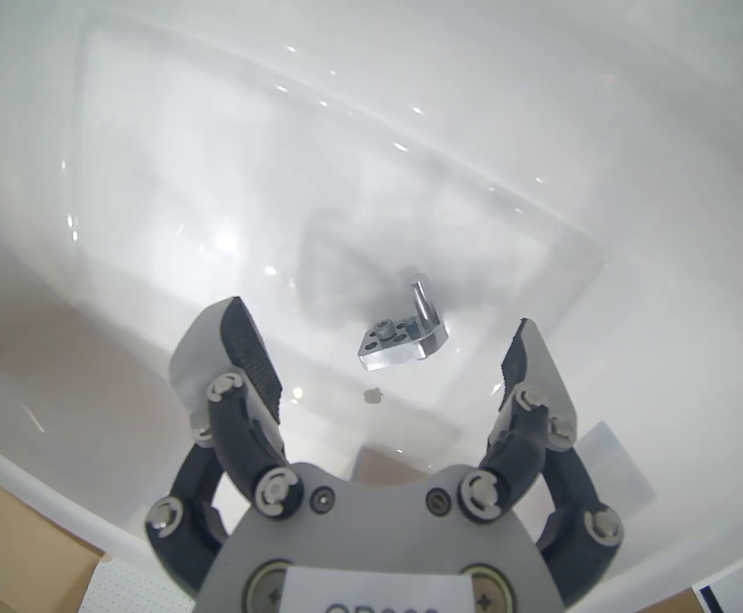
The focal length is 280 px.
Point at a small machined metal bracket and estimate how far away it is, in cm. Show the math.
Position in the image: (400, 341)
Edge pixels: (376, 369), (434, 305)
Apparent span = √((434 - 376)² + (369 - 305)²) = 86 px
True span ≈ 4.4 cm
Depth = focal length × true span / apparent span = 280 × 4.4 / 86 = 14.3 cm
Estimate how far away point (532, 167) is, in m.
0.110
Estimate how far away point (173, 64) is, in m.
0.110
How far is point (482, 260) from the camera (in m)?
0.129
